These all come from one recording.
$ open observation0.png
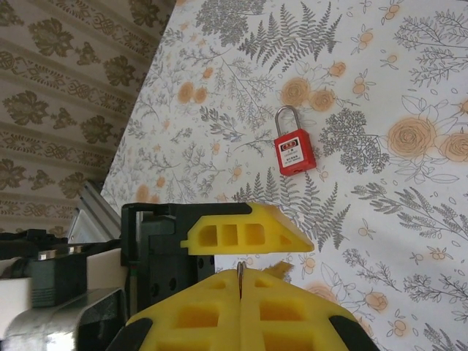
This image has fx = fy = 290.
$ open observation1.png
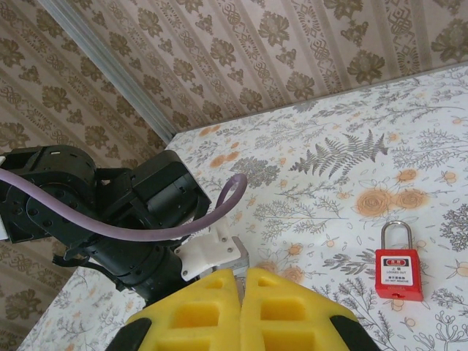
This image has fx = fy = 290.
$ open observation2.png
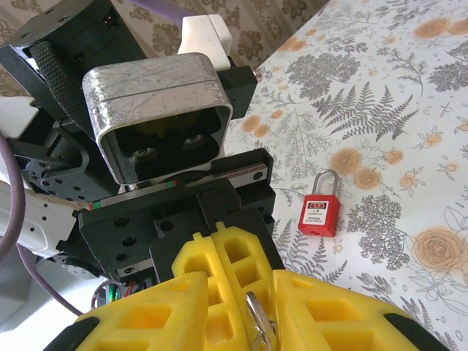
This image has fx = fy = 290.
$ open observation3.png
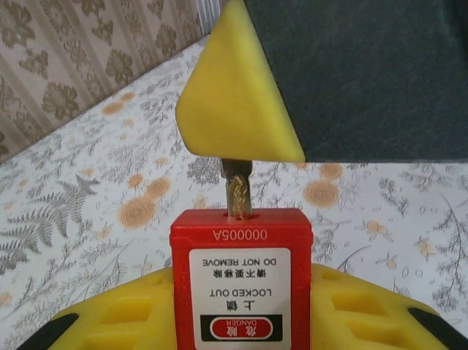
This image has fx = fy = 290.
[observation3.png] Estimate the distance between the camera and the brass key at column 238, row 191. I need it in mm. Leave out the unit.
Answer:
82
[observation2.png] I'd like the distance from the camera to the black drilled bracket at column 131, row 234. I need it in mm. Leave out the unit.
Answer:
132
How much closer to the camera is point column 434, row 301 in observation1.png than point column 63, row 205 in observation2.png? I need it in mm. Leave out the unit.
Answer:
127
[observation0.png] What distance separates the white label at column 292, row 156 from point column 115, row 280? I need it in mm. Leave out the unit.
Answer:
238
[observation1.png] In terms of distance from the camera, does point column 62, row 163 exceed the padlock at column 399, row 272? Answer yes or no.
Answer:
no
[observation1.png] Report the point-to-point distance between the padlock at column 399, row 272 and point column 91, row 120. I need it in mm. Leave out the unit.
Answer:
805
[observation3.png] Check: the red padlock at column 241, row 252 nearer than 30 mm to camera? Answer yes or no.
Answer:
no
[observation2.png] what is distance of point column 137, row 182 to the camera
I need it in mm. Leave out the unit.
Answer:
111
